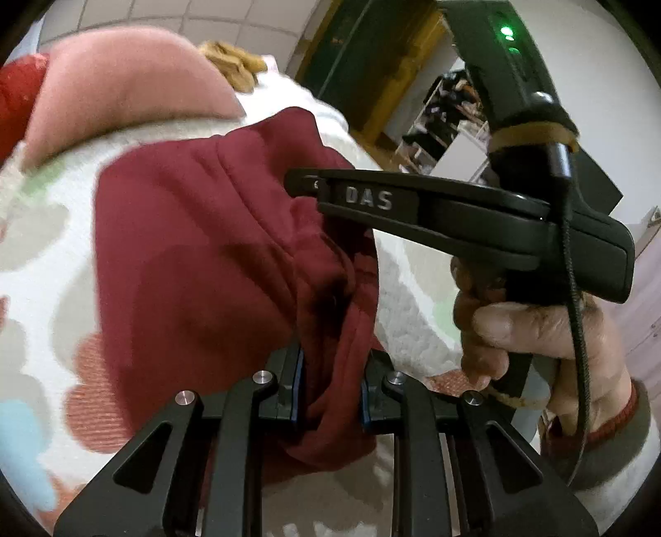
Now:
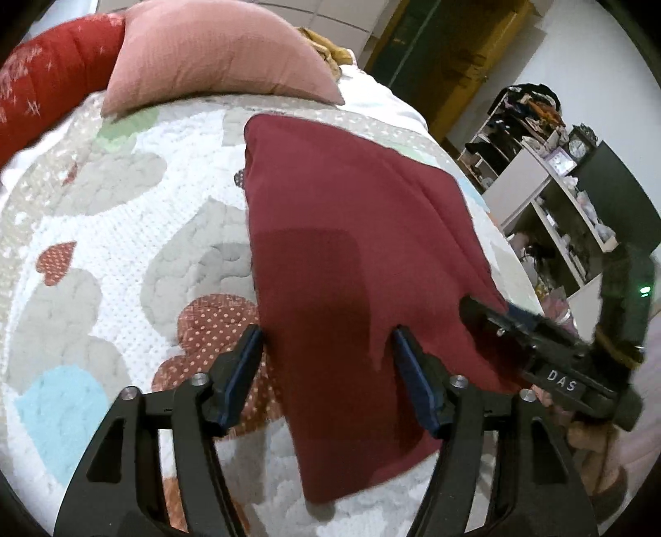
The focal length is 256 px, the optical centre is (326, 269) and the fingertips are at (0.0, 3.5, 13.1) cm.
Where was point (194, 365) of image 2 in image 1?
[92, 391]
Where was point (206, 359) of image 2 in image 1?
[99, 386]
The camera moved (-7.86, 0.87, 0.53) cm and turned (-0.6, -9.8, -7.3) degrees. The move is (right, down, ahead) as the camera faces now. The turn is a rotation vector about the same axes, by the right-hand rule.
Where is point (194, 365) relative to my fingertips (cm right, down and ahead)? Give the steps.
Match in image 1: (92, 391)
Lens distortion: too large to triangulate
Depth by eye ≈ 11.2 cm
Right of the camera ≈ -6.8 cm
Down from the camera ≈ 4.9 cm
From the fingertips = (right, down, depth) − fingertips = (-6.8, 4.9, 11.2) − (0.0, 3.5, 13.1) = (-6.8, 1.4, -1.9) cm
Between the fingers? no
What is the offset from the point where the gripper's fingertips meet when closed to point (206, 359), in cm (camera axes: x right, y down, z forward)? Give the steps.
Match in image 1: (99, 386)
Lens distortion: too large to triangulate
Depth by eye ≈ 11.7 cm
Right of the camera ≈ -6.3 cm
Down from the camera ≈ 4.7 cm
From the fingertips = (right, down, depth) − fingertips = (-6.3, 4.7, 11.7) − (0.0, 3.5, 13.1) = (-6.3, 1.2, -1.4) cm
Between the fingers? no
